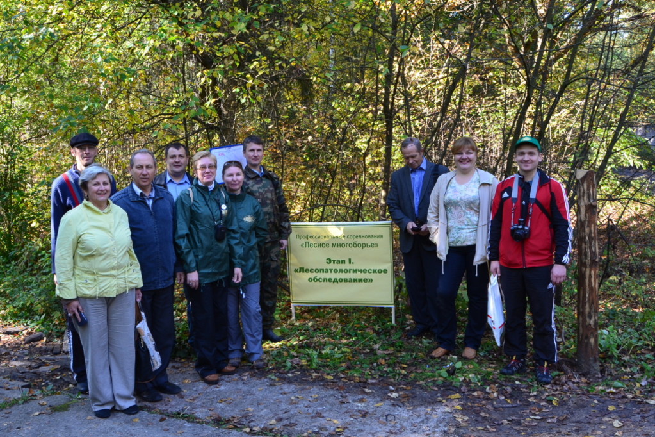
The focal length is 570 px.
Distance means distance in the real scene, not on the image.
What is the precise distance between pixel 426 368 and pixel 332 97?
442cm

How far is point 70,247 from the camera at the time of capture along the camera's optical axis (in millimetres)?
4133

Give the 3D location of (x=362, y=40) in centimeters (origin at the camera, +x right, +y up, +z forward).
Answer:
(57, 285, 920)

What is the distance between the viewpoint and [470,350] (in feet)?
18.7

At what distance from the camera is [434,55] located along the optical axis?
26.8ft

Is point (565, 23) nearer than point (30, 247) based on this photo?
Yes

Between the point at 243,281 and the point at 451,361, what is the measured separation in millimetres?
2172

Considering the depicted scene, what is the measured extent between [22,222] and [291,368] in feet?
19.5

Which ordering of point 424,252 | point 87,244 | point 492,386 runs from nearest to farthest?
point 87,244 < point 492,386 < point 424,252

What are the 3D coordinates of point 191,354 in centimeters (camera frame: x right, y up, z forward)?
(-142, -141, 596)

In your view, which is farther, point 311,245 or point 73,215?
point 311,245

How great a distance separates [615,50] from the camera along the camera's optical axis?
297 inches

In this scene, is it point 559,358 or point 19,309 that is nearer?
point 559,358

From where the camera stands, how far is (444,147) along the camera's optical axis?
25.9 feet

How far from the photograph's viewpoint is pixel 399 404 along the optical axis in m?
4.74

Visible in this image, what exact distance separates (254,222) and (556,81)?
15.7 feet

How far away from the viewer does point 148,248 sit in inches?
184

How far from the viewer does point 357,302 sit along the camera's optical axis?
6.96 m

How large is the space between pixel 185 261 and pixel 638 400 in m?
3.95

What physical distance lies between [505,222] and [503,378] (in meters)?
1.42

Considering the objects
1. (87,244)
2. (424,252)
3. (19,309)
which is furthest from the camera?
(19,309)

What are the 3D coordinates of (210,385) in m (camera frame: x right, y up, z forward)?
(-1.05, -1.50, 5.15)

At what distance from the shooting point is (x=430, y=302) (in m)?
6.20
